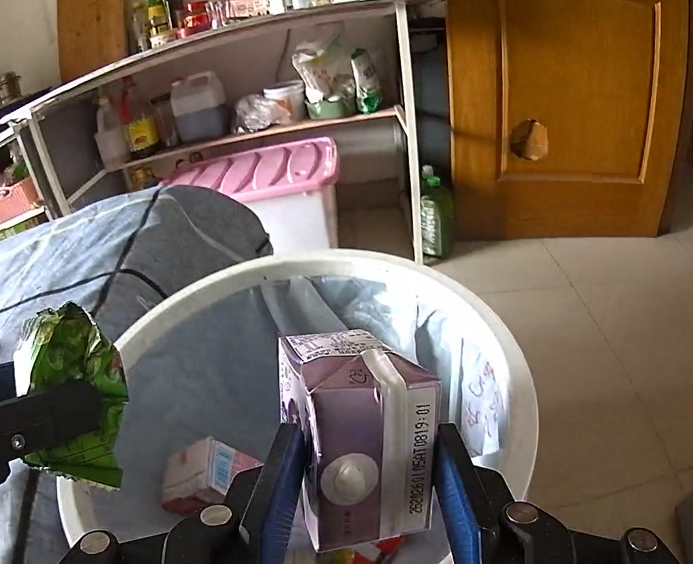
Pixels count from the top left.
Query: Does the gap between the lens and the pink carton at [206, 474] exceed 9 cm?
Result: yes
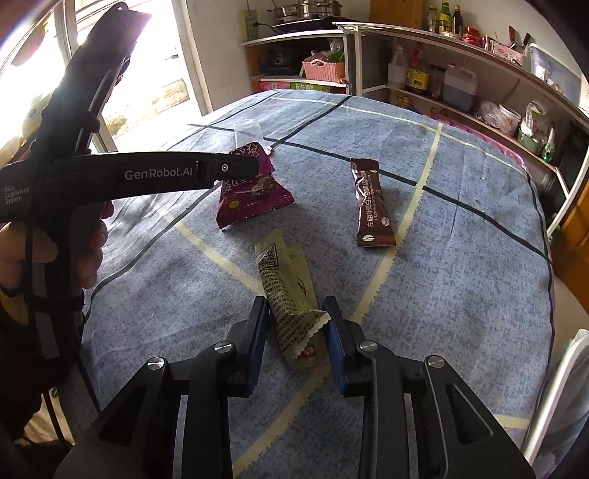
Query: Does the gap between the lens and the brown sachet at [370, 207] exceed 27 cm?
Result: no
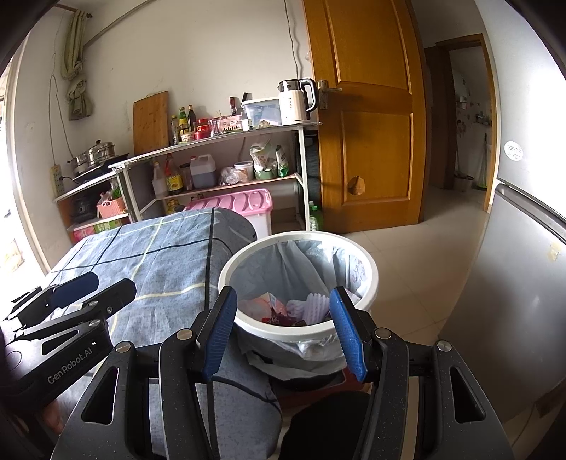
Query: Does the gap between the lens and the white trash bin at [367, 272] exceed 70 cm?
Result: no
